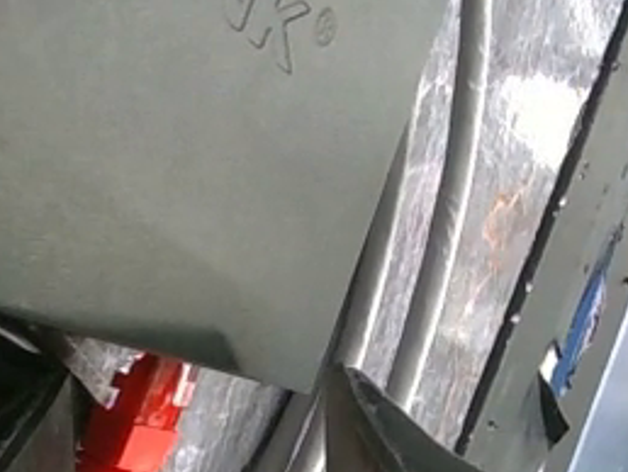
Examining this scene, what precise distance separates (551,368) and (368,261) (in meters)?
0.18

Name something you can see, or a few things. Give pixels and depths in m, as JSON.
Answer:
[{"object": "red plug", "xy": [115, 461], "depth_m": 0.141}]

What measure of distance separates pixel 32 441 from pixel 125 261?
0.082 feet

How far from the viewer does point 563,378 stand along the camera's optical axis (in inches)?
14.78

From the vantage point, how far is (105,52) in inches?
4.22

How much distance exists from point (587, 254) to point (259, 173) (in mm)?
255

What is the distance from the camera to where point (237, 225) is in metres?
0.14

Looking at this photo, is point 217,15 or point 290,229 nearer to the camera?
point 217,15

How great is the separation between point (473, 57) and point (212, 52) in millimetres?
90

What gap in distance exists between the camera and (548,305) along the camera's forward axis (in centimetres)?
35.1

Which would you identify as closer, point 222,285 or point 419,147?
point 222,285

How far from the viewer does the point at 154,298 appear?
125mm

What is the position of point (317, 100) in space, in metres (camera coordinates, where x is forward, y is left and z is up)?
(0.148, 0.000, 0.020)

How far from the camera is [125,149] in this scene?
11.3 cm

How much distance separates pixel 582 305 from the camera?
378 mm

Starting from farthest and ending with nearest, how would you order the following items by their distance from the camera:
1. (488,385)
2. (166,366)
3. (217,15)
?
1. (488,385)
2. (166,366)
3. (217,15)

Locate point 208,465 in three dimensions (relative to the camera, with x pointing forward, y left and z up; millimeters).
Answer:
(194, 22, -47)

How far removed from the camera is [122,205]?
11.6 cm
